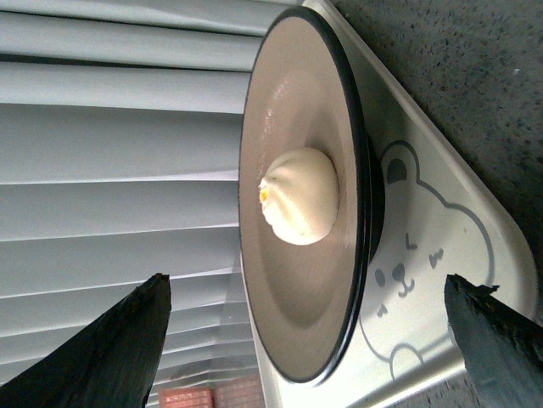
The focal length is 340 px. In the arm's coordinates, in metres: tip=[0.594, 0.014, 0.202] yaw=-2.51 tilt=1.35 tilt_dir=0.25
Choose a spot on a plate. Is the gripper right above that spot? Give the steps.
Plate: pixel (304, 289)
Spot straight below the gripper: (493, 268)
Gap right in the image ~ -0.117 m
Gap up in the image ~ -0.052 m
Image right, in the arm's axes = (cos(yaw), sin(yaw)) = (cos(-2.51), sin(-2.51)) = (-0.807, -0.590)
Image up, in the arm's axes = (-sin(yaw), cos(yaw)) = (0.590, -0.807)
Move = gap right * image right + gap up * image up = -0.117 * (-0.807, -0.590) + (-0.052) * (0.590, -0.807) = (0.064, 0.111) m
New position = tip + move = (0.594, 0.014) + (0.064, 0.111) = (0.658, 0.125) m
Distance to move = sqrt(0.064**2 + 0.111**2) = 0.128 m
Lined up (within 0.02 m)? 0.128 >= 0.02, so no
